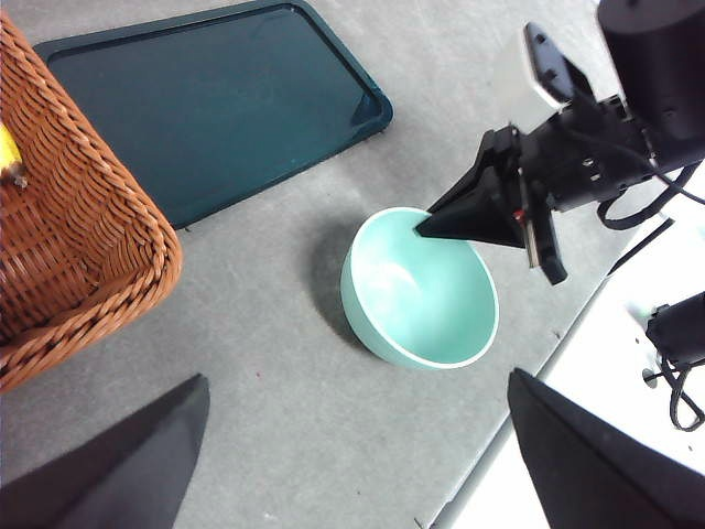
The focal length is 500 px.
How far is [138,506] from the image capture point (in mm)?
91

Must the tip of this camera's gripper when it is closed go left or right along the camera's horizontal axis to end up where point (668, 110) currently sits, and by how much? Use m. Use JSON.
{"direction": "right", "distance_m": 0.149}

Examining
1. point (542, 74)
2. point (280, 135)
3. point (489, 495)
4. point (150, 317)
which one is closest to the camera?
point (542, 74)

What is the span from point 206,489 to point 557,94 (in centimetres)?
28.7

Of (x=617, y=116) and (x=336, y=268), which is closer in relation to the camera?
(x=617, y=116)

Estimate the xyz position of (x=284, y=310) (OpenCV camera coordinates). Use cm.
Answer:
(-5.3, 3.1, 35.0)

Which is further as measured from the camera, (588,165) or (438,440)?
(438,440)

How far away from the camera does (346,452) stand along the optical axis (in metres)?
0.326

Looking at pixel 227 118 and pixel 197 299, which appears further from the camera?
pixel 227 118

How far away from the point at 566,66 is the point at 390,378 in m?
0.231

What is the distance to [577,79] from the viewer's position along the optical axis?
0.962ft

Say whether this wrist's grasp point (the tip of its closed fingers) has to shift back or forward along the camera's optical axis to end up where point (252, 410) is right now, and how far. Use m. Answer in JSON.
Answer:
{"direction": "forward", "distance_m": 0.188}

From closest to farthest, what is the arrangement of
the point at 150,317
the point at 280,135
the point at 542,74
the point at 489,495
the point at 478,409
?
1. the point at 542,74
2. the point at 150,317
3. the point at 489,495
4. the point at 478,409
5. the point at 280,135

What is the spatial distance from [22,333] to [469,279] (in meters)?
0.285

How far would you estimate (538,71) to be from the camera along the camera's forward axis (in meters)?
0.258

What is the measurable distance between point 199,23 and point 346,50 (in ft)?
0.455

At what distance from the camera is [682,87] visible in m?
0.233

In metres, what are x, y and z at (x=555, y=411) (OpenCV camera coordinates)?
(0.038, 0.028, 0.097)

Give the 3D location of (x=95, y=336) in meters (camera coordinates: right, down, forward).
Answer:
(-0.124, 0.033, 0.234)

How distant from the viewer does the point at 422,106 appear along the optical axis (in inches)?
20.40

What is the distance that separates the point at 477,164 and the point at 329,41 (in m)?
0.225

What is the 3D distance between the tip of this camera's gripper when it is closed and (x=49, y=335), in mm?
171

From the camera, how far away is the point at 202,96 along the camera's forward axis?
1.296ft

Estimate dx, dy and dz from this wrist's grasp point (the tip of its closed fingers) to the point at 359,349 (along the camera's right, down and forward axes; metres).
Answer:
(-0.002, 0.032, 0.241)

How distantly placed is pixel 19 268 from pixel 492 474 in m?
0.335

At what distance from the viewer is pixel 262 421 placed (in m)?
0.311

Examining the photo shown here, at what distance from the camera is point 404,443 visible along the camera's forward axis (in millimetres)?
347
